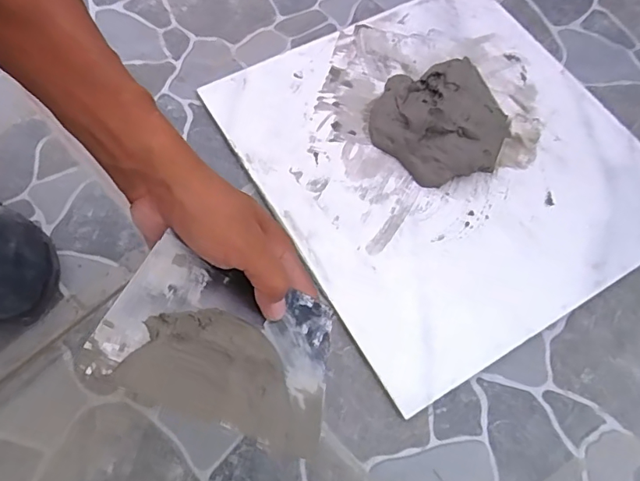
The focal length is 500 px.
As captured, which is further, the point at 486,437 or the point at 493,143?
the point at 493,143

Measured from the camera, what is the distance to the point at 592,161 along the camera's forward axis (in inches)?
20.80

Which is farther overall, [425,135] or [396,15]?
[396,15]

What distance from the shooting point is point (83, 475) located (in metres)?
0.384

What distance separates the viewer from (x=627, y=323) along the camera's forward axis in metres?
0.463

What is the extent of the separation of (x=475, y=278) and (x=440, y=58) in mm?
268

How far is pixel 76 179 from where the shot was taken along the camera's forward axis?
1.608ft

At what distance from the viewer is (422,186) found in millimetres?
499

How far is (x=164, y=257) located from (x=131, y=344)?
0.173 ft

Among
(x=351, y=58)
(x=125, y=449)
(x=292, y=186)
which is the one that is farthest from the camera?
(x=351, y=58)

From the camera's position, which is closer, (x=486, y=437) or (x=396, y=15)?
(x=486, y=437)

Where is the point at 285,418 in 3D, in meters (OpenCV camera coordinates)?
(-0.020, 0.103, 0.290)

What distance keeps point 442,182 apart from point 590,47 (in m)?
0.300

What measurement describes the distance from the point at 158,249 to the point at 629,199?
1.537 feet

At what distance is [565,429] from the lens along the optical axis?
42.0 cm

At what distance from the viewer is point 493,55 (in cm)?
58.2

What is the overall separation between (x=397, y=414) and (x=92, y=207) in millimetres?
345

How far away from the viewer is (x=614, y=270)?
47.6 cm

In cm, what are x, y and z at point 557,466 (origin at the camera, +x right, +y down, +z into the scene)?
(18.9, 18.0, 40.7)

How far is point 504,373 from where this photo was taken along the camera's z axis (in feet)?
1.426

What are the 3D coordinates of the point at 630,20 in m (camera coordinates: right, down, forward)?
(0.396, -0.281, 0.637)

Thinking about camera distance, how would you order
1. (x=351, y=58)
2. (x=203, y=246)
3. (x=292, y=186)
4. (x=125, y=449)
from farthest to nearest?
1. (x=351, y=58)
2. (x=292, y=186)
3. (x=125, y=449)
4. (x=203, y=246)

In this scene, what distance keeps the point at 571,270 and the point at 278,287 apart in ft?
1.041
